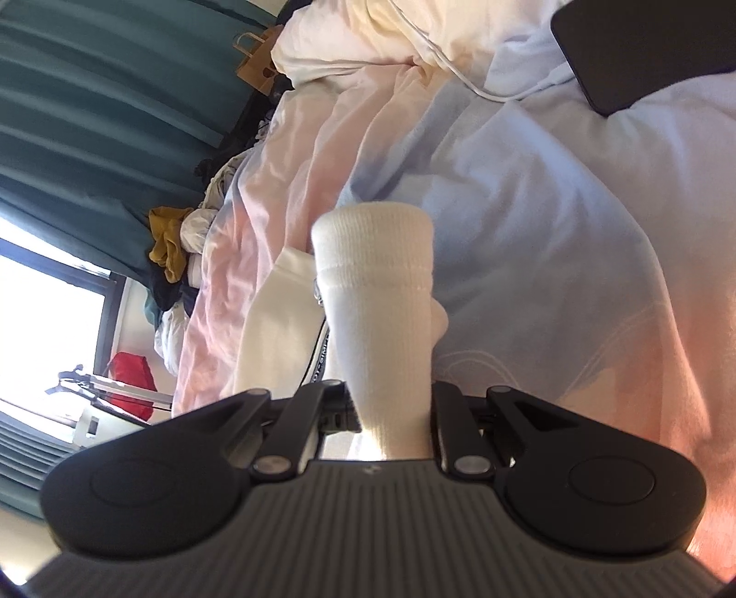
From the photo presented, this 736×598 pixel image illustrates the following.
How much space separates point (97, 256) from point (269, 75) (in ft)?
3.293

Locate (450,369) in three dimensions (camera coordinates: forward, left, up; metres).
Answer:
(0.163, -0.037, -0.041)

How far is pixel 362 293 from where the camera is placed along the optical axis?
0.092m

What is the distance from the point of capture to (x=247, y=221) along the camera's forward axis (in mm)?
426

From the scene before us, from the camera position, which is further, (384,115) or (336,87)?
(336,87)

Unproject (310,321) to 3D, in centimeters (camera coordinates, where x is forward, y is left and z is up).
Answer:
(24.6, 4.7, -2.5)

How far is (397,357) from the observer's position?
92mm

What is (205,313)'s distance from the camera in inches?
16.59

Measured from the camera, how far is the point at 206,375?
0.402 m

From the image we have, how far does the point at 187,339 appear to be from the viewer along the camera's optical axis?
46.0cm

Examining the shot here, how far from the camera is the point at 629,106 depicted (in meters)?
0.122

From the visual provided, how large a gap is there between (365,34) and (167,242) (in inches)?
37.50

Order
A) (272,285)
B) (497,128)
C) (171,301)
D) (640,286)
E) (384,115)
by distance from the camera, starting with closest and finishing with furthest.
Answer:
1. (640,286)
2. (497,128)
3. (384,115)
4. (272,285)
5. (171,301)

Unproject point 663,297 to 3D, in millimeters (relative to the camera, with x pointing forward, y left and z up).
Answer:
(89, -101, -4)

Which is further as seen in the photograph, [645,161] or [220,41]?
[220,41]

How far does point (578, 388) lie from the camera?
11.4cm

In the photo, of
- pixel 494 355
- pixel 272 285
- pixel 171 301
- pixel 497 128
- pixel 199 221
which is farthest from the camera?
pixel 171 301

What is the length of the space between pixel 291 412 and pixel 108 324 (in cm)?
175.7

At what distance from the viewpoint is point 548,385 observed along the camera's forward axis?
125mm

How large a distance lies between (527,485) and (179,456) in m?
0.065

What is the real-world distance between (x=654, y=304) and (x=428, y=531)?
0.362 feet

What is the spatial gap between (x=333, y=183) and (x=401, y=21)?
0.574 ft

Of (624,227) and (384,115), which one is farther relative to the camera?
(384,115)
